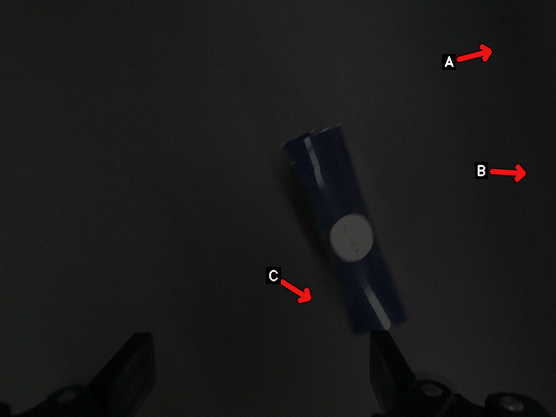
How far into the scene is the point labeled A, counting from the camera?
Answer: 31.4cm
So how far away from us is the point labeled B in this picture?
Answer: 32.5cm
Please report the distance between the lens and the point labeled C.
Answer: 34.1cm
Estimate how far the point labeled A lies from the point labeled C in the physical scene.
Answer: 26.8cm
